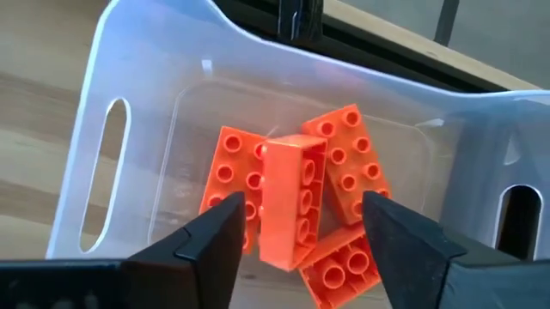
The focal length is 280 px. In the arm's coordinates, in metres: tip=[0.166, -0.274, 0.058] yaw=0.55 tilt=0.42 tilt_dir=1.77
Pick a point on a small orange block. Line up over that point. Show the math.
Small orange block: at (339, 270)
Where the gripper would land: (296, 196)
Error right in the picture ≈ 0.029 m
Error up in the picture ≈ -0.043 m
Picture right, in the arm's axes = (cos(yaw), sin(yaw)) = (cos(0.55), sin(0.55)) = (0.853, 0.523)
Picture up, in the arm's axes = (-sin(yaw), cos(yaw)) = (-0.523, 0.853)
Move = error right × picture right + error up × picture up = 0.029 × (0.853, 0.523) + (-0.043) × (-0.523, 0.853) = (0.047, -0.022) m
Goal = tip + move = (0.166, -0.274) + (0.047, -0.022) = (0.213, -0.296) m
Length of the move = √(0.047² + (-0.022)²) = 0.052 m
Lined up before the move (within 0.02 m)? 0.052 ≥ 0.02, so no
